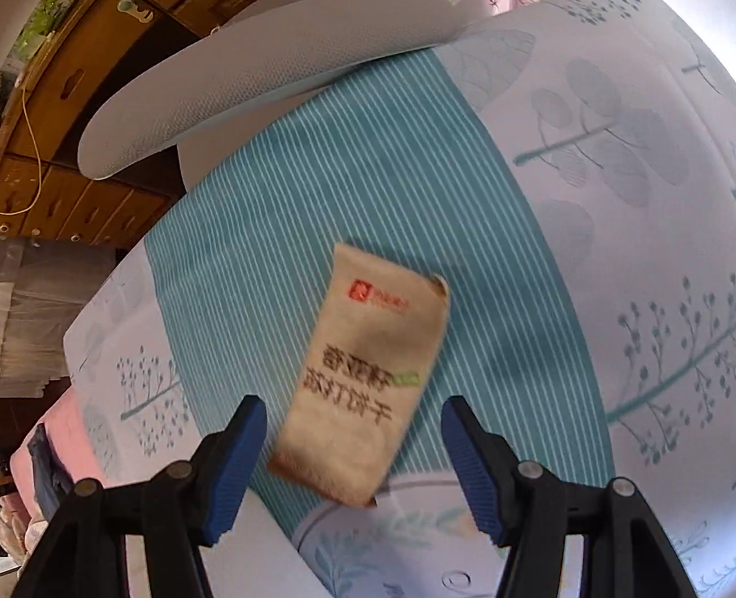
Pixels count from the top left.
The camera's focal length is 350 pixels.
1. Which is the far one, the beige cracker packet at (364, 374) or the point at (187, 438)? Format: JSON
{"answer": "point at (187, 438)"}
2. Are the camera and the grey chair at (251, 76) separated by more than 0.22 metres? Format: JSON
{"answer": false}
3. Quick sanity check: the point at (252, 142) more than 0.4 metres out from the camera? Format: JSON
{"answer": false}
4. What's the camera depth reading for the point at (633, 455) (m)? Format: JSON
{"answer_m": 0.119}
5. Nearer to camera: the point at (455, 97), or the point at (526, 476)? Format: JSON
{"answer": "point at (526, 476)"}
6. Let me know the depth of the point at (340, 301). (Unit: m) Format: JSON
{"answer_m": 0.153}
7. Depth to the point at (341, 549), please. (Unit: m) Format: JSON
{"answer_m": 0.165}
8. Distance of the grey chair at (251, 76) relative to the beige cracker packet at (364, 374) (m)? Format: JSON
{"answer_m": 0.154}
